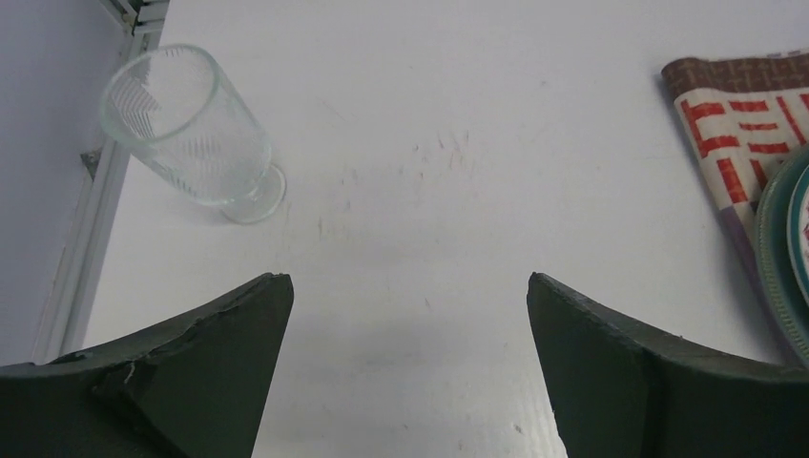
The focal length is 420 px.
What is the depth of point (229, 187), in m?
0.256
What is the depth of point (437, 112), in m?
0.331
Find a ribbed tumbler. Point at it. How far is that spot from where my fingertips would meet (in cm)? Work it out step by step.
Where the fingertips would meet: pixel (405, 284), depth ≈ 14.9 cm
Ribbed tumbler: pixel (190, 135), depth ≈ 21.3 cm
Ahead = object depth − fingertip depth = 21.3 − 14.9 = 6.4 cm
Right of the fingertips ≈ -11.2 cm
Down from the fingertips ≈ -6.9 cm
Straight-line distance = √(ahead² + right² + down²) = √(6.4² + (-11.2)² + (-6.9)²) = 14.6 cm
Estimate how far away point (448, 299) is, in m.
0.272
